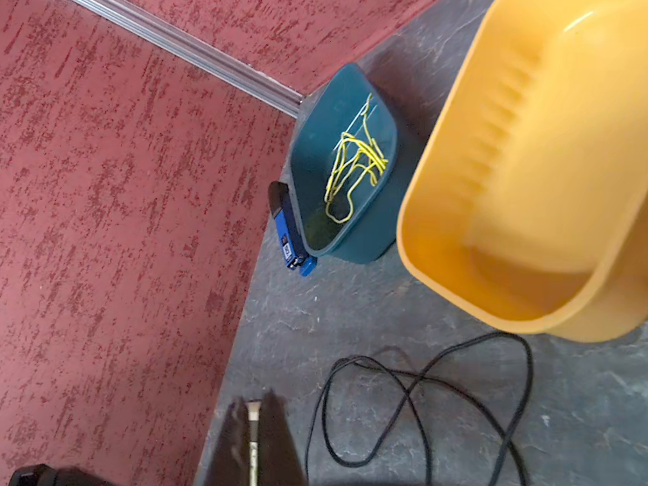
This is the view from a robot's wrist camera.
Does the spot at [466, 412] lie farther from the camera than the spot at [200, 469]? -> no
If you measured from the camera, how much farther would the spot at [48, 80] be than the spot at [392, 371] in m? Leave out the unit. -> 0.238
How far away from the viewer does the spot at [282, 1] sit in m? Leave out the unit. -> 0.642
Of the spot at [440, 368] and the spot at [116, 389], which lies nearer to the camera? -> spot at [440, 368]
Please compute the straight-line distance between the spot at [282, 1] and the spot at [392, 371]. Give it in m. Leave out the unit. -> 0.522
